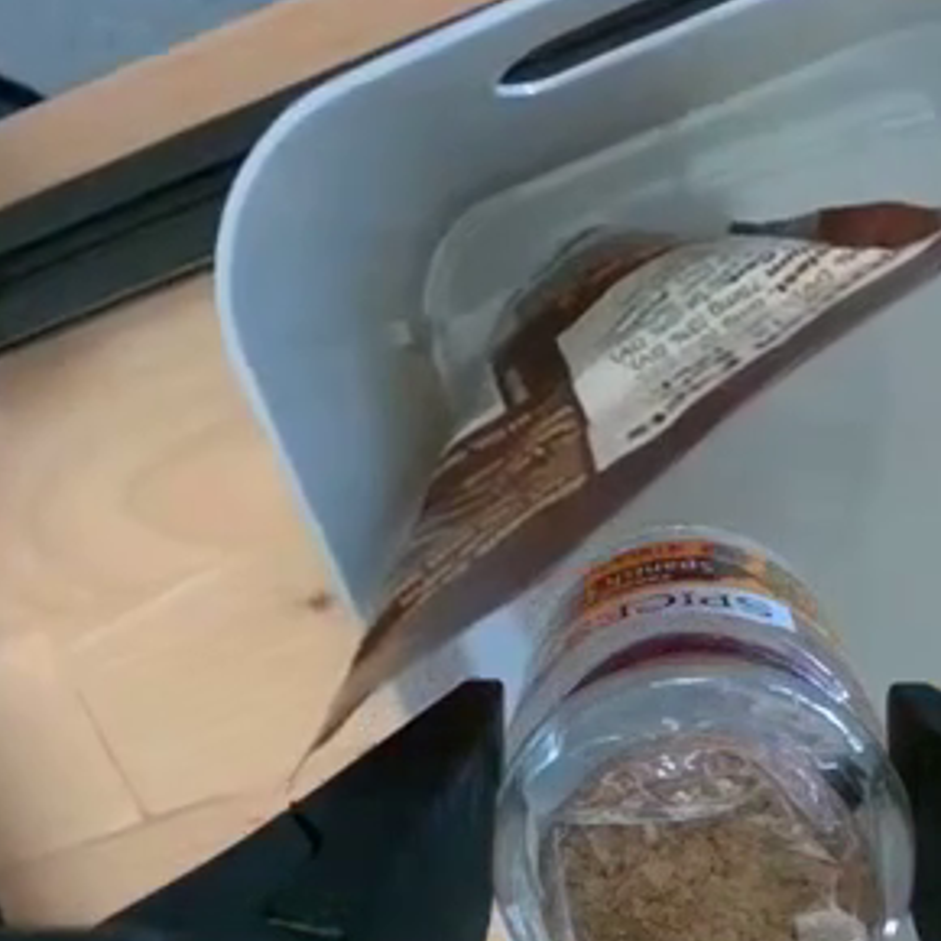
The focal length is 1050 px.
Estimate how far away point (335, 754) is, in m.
0.220
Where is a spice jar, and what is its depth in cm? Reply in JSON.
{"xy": [689, 803], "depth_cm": 8.8}
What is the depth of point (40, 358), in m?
0.202
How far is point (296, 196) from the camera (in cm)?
12.7
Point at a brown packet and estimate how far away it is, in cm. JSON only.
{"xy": [650, 342], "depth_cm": 13.3}
